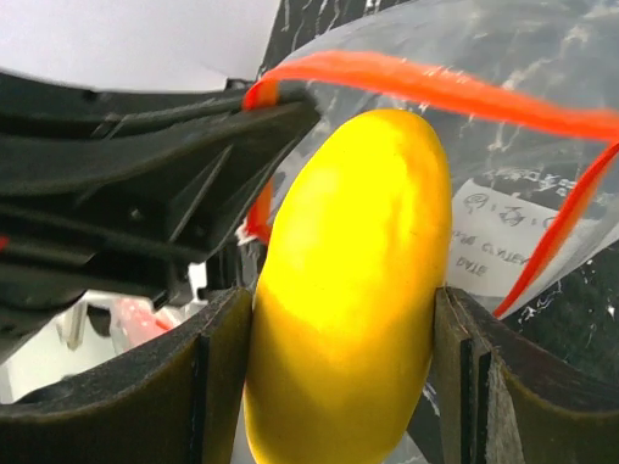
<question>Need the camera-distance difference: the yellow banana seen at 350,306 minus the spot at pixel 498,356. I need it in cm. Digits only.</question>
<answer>5.1</answer>
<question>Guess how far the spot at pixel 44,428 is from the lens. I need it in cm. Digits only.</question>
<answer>5.4</answer>
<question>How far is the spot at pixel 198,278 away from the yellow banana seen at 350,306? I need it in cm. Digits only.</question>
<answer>35.0</answer>
